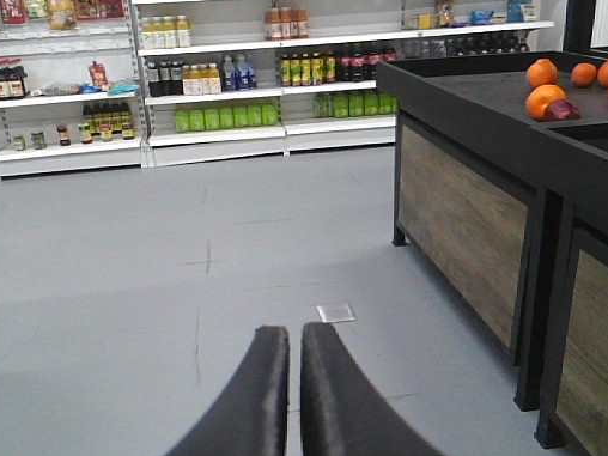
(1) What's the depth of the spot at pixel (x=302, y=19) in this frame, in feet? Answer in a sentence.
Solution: From the viewpoint of this photo, the spot at pixel (x=302, y=19) is 13.1ft away.
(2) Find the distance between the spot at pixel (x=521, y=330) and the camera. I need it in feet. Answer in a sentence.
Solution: Seen from the camera, the spot at pixel (x=521, y=330) lies at a depth of 4.9ft.
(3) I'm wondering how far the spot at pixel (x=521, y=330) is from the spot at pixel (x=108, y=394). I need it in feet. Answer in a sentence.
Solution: Between the spot at pixel (x=108, y=394) and the spot at pixel (x=521, y=330), the distance is 3.7ft.
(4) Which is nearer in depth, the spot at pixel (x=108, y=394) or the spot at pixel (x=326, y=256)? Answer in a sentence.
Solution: When the spot at pixel (x=108, y=394) and the spot at pixel (x=326, y=256) are compared by distance to the camera, the closer is the spot at pixel (x=108, y=394).
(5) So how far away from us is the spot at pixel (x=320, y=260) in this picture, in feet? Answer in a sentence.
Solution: The spot at pixel (x=320, y=260) has a depth from the camera of 8.1ft.
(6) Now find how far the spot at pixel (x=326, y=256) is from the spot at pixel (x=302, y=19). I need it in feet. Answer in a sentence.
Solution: The spot at pixel (x=302, y=19) and the spot at pixel (x=326, y=256) sit about 7.0ft from each other.
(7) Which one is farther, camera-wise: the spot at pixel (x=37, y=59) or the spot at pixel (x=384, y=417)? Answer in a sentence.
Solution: Between the spot at pixel (x=37, y=59) and the spot at pixel (x=384, y=417), the one lying at greater depth is the spot at pixel (x=37, y=59).
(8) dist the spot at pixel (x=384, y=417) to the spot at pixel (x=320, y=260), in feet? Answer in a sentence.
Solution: Going straight from the spot at pixel (x=384, y=417) to the spot at pixel (x=320, y=260) covers 7.8ft.
